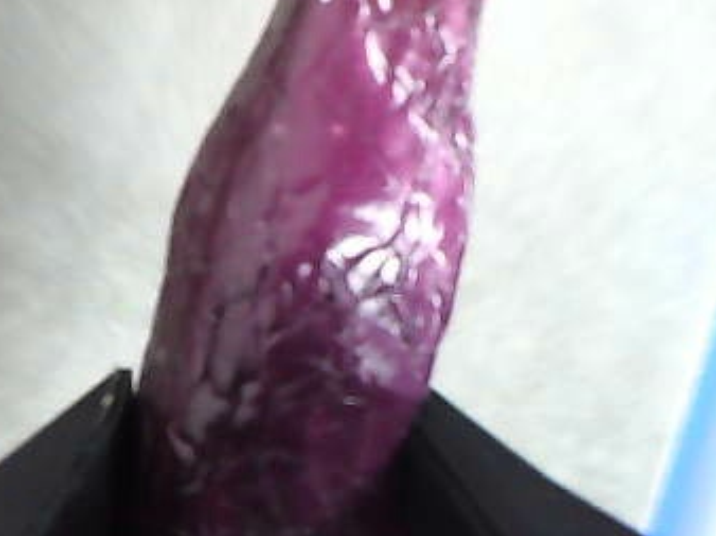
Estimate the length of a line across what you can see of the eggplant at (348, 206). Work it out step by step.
Real span ≈ 3.1 cm
Edges: (188, 174), (466, 231)
Span in pixels = √((466 - 188)² + (231 - 174)²) = 284 px
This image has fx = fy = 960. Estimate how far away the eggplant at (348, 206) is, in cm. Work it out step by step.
Depth = focal length · real span / span in pixels = 960 · 3.1 / 284 = 10.5 cm
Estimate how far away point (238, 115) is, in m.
0.103
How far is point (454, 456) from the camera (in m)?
0.102
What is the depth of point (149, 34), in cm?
25.8
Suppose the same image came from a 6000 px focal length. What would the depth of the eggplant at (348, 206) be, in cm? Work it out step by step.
Depth = focal length · real span / span in pixels = 6000 · 3.1 / 284 = 65.5 cm
